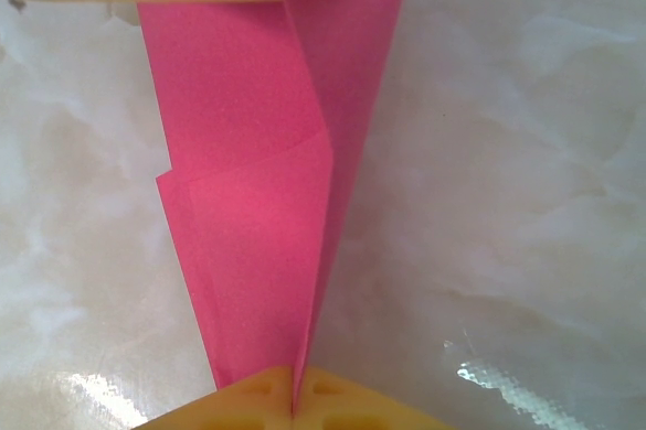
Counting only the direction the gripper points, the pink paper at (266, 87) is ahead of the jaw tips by 3.8 centimeters.
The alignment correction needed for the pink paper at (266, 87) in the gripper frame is 0.7 centimeters left and 5.7 centimeters up.
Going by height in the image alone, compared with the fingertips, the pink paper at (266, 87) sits higher.
